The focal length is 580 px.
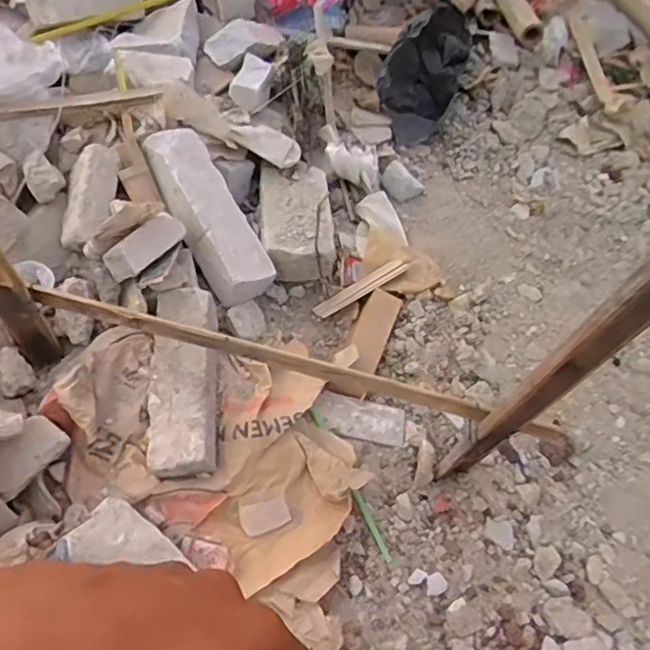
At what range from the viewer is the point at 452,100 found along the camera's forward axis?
1.339m

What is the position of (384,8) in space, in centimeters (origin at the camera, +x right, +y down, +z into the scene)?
(15.0, -80.4, 147.1)

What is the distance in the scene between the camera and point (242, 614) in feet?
0.622

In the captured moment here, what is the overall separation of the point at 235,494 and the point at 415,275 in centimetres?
50.6

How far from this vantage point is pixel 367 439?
0.876 m

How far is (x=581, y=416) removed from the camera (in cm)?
95.5

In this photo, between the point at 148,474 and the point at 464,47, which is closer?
the point at 148,474

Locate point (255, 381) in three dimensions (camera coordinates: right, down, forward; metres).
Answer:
(-0.100, 0.082, 0.842)

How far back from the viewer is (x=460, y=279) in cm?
107.6

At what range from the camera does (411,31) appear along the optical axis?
4.169 feet

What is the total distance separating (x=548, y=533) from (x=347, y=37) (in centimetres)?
112.7

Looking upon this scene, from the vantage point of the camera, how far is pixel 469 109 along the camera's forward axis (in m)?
1.362

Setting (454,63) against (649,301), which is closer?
(649,301)

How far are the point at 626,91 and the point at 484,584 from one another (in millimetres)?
1208

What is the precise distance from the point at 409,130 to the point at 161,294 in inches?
26.61

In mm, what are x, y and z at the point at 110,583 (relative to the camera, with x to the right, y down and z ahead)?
(-64, 78, 173)

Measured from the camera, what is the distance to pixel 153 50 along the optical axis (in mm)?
1041

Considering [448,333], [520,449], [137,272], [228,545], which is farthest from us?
[448,333]

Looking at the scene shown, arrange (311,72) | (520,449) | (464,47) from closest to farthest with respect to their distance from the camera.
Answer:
(520,449) < (311,72) < (464,47)

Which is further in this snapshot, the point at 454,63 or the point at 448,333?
the point at 454,63

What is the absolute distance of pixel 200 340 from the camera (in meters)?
0.754

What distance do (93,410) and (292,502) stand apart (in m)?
0.291

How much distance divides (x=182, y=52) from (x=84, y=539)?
2.758ft
